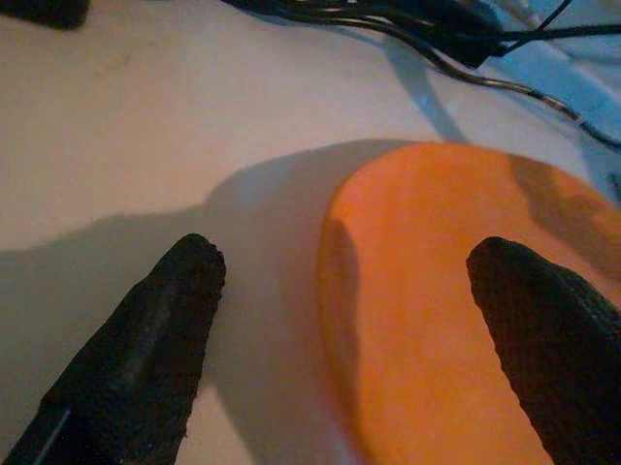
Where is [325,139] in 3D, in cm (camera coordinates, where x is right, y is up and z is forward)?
(0.6, 4.3, 17.7)

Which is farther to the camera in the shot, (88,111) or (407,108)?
(407,108)

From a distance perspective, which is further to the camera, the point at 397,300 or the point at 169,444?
the point at 397,300

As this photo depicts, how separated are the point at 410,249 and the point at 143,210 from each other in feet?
0.293

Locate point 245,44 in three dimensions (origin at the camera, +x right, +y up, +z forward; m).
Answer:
(-0.031, 0.089, 0.182)

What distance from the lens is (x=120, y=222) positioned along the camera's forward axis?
115mm

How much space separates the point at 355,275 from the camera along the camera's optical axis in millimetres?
118

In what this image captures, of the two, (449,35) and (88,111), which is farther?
(449,35)

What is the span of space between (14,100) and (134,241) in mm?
57

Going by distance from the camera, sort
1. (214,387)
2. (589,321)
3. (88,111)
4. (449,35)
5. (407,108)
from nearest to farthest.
1. (589,321)
2. (214,387)
3. (88,111)
4. (407,108)
5. (449,35)

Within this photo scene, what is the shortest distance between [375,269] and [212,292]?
55 millimetres

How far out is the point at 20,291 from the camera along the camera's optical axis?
0.094m

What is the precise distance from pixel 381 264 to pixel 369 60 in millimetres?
155

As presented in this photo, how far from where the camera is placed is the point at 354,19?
0.777ft

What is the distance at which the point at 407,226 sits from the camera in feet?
0.475

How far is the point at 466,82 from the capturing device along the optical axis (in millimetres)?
283

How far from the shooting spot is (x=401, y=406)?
101 millimetres

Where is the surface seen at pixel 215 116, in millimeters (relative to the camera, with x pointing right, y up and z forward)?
(-37, 45, 152)

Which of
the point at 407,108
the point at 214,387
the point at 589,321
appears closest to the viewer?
the point at 589,321

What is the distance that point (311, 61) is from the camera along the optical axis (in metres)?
0.202

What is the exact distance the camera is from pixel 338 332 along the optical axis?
106 millimetres

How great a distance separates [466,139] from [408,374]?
0.601 ft

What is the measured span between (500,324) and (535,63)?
1.077 feet
